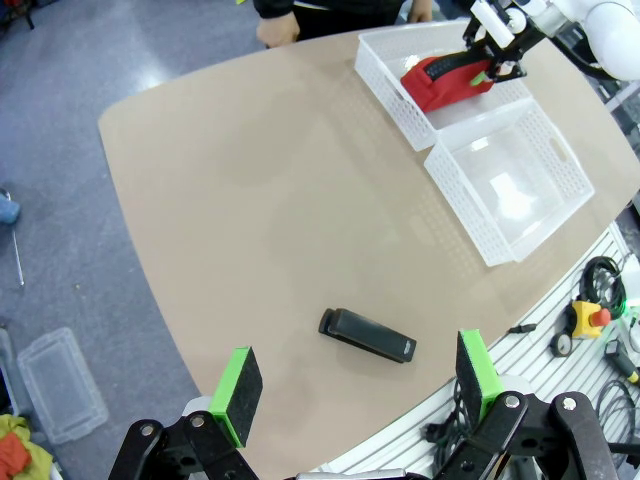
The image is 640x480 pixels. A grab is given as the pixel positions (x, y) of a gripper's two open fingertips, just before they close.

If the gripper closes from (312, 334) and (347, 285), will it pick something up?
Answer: No

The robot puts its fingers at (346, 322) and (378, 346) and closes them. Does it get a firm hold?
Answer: No

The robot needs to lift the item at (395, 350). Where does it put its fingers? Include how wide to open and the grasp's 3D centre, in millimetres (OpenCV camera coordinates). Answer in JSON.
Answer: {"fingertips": [[360, 356], [375, 318]], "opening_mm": 52, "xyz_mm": [58, 113, 439]}

